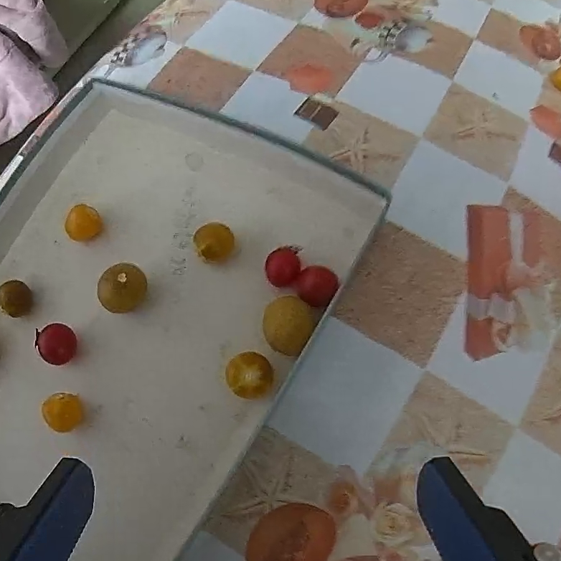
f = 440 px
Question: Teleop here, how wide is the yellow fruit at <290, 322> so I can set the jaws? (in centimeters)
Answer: ~2.5 cm

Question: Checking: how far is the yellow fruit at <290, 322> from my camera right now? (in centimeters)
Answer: ~20.8 cm

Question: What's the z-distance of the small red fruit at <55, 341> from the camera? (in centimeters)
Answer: ~22.4 cm

